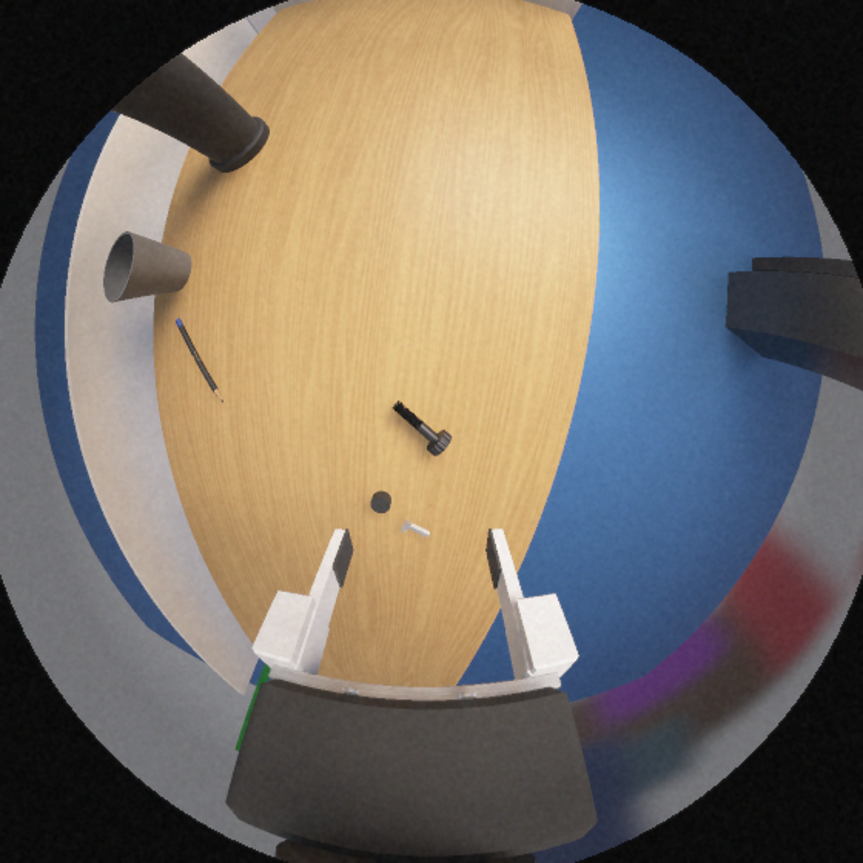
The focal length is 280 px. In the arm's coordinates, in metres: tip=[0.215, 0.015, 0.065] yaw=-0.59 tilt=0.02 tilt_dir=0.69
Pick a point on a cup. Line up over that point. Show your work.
Cup: at (161, 278)
Where the gripper would land: (423, 430)
Gap right in the picture ≈ -0.305 m
Gap up in the picture ≈ 0.207 m
Picture right, in the arm's axes = (cos(yaw), sin(yaw)) = (cos(-0.59), sin(-0.59)) = (0.831, -0.556)
Picture up, in the arm's axes = (-sin(yaw), cos(yaw)) = (0.556, 0.831)
Move = gap right × picture right + gap up × picture up = -0.305 × (0.831, -0.556) + 0.207 × (0.556, 0.831) = (-0.138, 0.342) m
Goal = tip + move = (0.215, 0.015) + (-0.138, 0.342) = (0.077, 0.357) m
Length of the move = √((-0.138)² + 0.342²) = 0.369 m
Lined up before the move (within 0.02 m)? 0.369 ≥ 0.02, so no
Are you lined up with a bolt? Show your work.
Bolt: at (435, 438)
Where the gripper would land: (423, 430)
Gap right in the picture ≈ 0.011 m
Gap up in the picture ≈ -0.009 m
Picture right, in the arm's axes = (cos(yaw), sin(yaw)) = (cos(-0.59), sin(-0.59)) = (0.831, -0.556)
Picture up, in the arm's axes = (-sin(yaw), cos(yaw)) = (0.556, 0.831)
Move = gap right × picture right + gap up × picture up = 0.011 × (0.831, -0.556) + (-0.009) × (0.556, 0.831) = (0.004, -0.014) m
Goal = tip + move = (0.215, 0.015) + (0.004, -0.014) = (0.219, 0.001) m
Length of the move = √(0.004² + (-0.014)²) = 0.015 m
Lined up (within 0.02 m)? 0.015 < 0.02, so yes
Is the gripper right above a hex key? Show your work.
Hex key: at (413, 527)
Where the gripper would land: (423, 430)
Gap right in the picture ≈ -0.017 m
Gap up in the picture ≈ -0.136 m
Picture right, in the arm's axes = (cos(yaw), sin(yaw)) = (cos(-0.59), sin(-0.59)) = (0.831, -0.556)
Picture up, in the arm's axes = (-sin(yaw), cos(yaw)) = (0.556, 0.831)
Move = gap right × picture right + gap up × picture up = -0.017 × (0.831, -0.556) + (-0.136) × (0.556, 0.831) = (-0.090, -0.104) m
Goal = tip + move = (0.215, 0.015) + (-0.090, -0.104) = (0.125, -0.089) m
Length of the move = √((-0.090)² + (-0.104)²) = 0.138 m
Lined up (within 0.02 m)? 0.138 ≥ 0.02, so no
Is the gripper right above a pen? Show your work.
Pen: at (198, 359)
Where the gripper would land: (423, 430)
Gap right in the picture ≈ -0.290 m
Gap up in the picture ≈ 0.097 m
Picture right, in the arm's axes = (cos(yaw), sin(yaw)) = (cos(-0.59), sin(-0.59)) = (0.831, -0.556)
Picture up, in the arm's axes = (-sin(yaw), cos(yaw)) = (0.556, 0.831)
Move = gap right × picture right + gap up × picture up = -0.290 × (0.831, -0.556) + 0.097 × (0.556, 0.831) = (-0.187, 0.242) m
Goal = tip + move = (0.215, 0.015) + (-0.187, 0.242) = (0.028, 0.257) m
Length of the move = √((-0.187)² + 0.242²) = 0.306 m
Lined up (within 0.02 m)? 0.306 ≥ 0.02, so no
